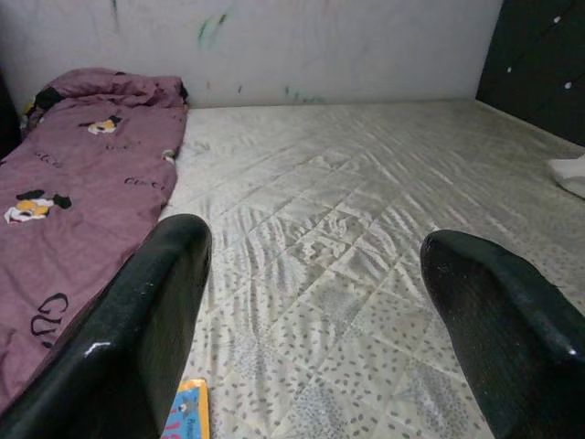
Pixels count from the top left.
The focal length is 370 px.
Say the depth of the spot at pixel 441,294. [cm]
9.4 centimeters
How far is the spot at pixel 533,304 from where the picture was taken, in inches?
2.5 inches
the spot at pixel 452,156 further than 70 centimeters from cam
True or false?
true
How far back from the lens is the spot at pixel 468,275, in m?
0.080 meters
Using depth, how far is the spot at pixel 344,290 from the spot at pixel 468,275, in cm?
55.1 centimeters
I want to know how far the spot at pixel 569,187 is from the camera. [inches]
36.6 inches
